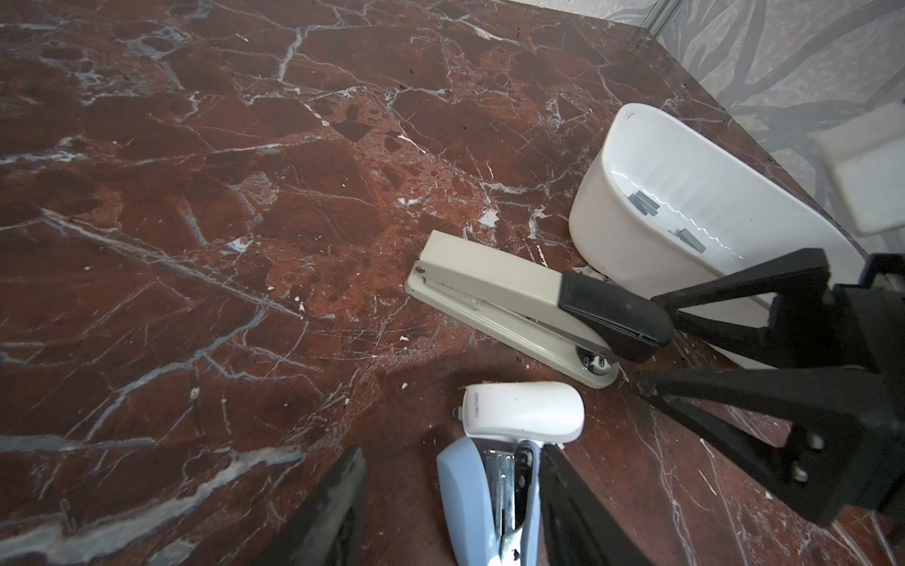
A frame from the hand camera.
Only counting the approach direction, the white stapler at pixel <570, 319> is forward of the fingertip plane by 84 millimeters.
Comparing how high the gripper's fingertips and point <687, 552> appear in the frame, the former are higher.
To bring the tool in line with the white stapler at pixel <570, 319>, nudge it right.
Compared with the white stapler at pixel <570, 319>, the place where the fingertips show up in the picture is lower.
